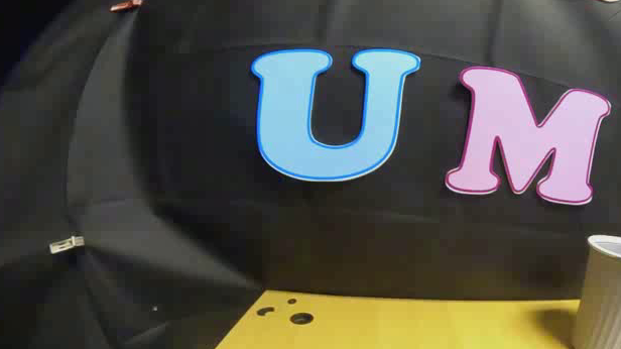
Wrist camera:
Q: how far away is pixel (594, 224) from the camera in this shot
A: 50.1 cm
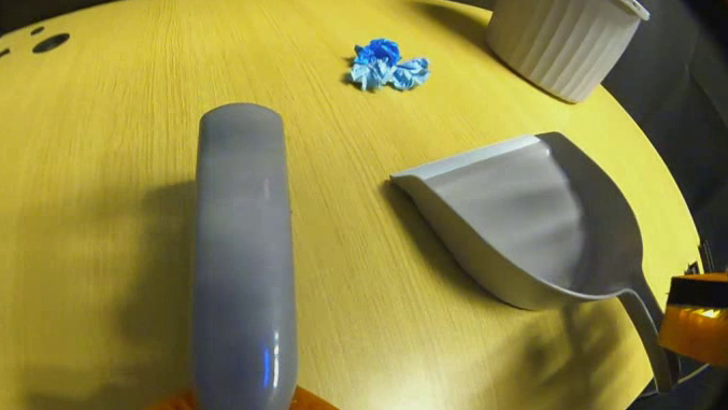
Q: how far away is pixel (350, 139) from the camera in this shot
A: 25.2 cm
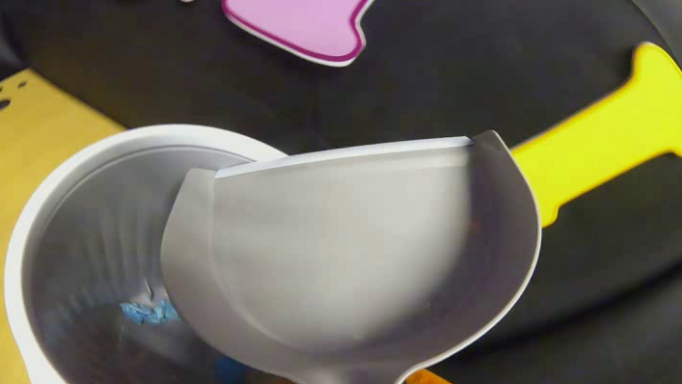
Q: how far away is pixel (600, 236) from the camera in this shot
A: 32.2 cm
